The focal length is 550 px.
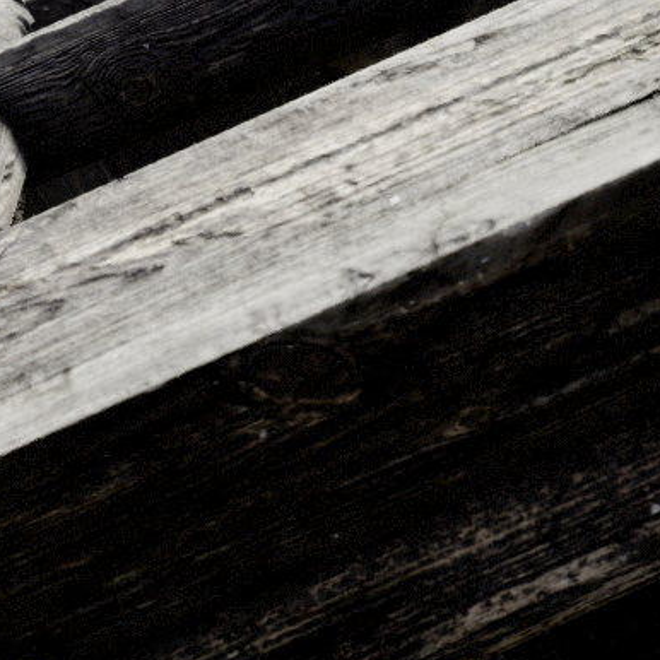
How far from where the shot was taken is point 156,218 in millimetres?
643

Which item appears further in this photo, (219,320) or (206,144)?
(206,144)

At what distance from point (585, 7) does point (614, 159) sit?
1.25ft

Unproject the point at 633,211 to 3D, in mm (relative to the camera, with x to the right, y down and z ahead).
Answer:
(250, -99, 460)

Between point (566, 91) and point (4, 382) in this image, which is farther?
point (566, 91)

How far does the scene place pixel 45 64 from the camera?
1677 millimetres

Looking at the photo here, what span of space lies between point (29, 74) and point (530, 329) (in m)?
1.81

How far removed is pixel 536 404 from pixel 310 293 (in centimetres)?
30

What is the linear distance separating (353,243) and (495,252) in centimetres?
12

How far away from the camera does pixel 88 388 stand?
1.41 ft

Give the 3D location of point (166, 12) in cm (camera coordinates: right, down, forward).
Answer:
(-52, -100, 170)

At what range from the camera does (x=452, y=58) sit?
0.72 m

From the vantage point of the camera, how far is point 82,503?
460 millimetres

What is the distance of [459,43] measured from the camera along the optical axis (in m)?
0.75

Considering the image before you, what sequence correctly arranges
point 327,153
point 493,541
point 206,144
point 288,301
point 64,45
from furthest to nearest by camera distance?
point 64,45 > point 206,144 > point 493,541 > point 327,153 > point 288,301

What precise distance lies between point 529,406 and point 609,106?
30cm

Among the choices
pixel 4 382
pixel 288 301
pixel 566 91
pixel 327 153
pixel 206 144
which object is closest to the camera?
pixel 288 301

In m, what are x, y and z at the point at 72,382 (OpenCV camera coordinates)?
(-0.21, 0.04, 0.44)

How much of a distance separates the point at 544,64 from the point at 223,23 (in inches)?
56.6

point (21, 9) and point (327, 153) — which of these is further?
point (21, 9)

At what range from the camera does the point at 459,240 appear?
0.43 meters

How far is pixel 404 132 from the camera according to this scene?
23.6 inches

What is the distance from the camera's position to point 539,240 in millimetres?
445
